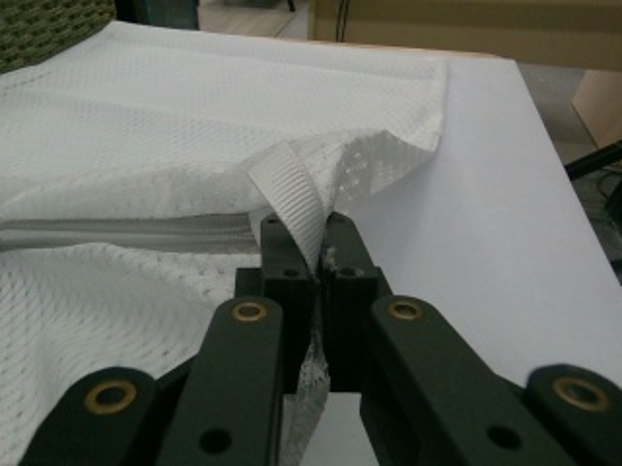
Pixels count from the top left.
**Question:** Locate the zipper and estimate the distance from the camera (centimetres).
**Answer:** column 131, row 233, 21.3 cm

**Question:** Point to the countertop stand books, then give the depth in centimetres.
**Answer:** No countertop stand books in view, so I can't say.

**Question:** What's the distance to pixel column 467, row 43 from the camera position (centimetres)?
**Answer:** approx. 153.2 cm

